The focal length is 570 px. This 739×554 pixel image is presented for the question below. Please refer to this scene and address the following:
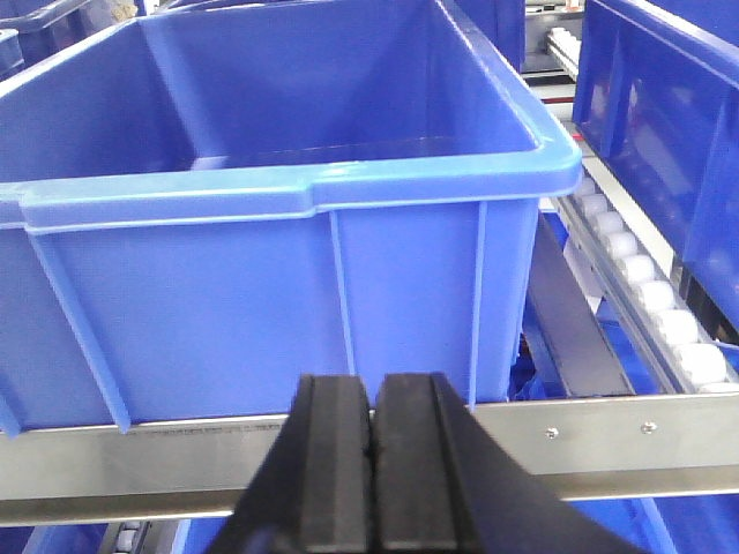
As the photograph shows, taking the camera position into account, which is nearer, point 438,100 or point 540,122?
point 540,122

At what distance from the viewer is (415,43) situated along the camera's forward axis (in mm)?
646

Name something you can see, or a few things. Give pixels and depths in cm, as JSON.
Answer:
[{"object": "steel rail", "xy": [601, 434], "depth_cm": 34.5}]

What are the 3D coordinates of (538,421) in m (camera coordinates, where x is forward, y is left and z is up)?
(0.341, -0.101, -0.097)

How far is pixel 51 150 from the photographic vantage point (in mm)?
439

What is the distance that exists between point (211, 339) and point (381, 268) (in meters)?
0.10

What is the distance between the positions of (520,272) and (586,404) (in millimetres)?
106

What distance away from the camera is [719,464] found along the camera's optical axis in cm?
35.0

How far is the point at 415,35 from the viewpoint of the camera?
0.64 m

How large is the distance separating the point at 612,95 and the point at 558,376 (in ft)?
1.16

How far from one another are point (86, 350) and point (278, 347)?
0.321ft

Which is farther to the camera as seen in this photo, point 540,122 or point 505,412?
point 505,412

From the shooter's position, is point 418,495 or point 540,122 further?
point 540,122

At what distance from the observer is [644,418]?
13.33 inches

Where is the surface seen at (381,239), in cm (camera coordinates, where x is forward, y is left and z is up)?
(26.6, -0.6, 0.9)

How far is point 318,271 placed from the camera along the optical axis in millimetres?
276

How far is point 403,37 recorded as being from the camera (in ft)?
2.11

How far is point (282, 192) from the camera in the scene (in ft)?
0.79
